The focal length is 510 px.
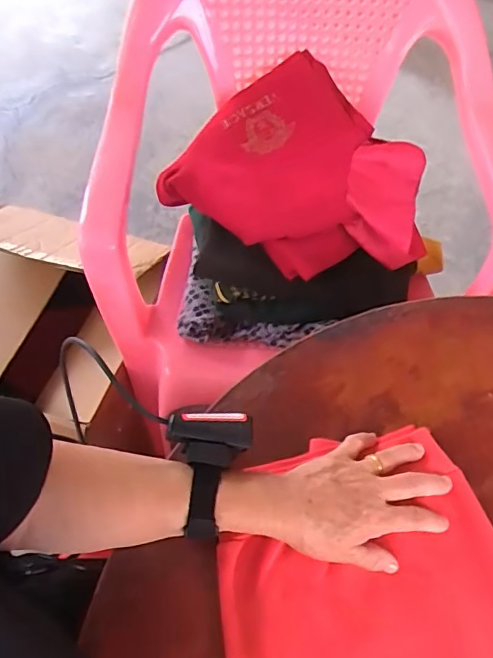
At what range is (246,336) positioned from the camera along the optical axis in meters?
0.704

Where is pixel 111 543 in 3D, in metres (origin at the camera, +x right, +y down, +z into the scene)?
(-0.105, 0.167, 0.396)

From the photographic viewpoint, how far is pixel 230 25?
689 mm

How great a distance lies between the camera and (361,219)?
2.069ft

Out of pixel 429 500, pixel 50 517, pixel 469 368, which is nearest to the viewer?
pixel 50 517

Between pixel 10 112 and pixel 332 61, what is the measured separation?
107.2 cm

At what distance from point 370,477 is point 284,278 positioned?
304 mm

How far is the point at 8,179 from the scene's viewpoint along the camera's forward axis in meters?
1.309

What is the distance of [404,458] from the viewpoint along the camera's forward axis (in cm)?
45.4

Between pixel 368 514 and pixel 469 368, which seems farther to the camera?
pixel 469 368

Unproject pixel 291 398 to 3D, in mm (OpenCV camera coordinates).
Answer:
(45, 70, 510)

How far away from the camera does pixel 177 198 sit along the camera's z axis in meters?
0.702

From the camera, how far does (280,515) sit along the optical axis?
39.2 cm

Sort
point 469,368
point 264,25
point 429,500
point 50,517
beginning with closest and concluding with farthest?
1. point 50,517
2. point 429,500
3. point 469,368
4. point 264,25

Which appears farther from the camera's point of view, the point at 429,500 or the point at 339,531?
the point at 429,500

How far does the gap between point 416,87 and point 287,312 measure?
1096 mm

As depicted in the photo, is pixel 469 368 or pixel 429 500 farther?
pixel 469 368

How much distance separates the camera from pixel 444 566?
42.9 centimetres

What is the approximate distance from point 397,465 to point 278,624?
16.3cm

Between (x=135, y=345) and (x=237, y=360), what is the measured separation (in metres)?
0.139

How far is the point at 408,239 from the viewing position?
59.9cm

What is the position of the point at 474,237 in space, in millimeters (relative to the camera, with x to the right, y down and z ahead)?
(570, -228, 1270)

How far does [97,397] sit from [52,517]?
30.7 centimetres
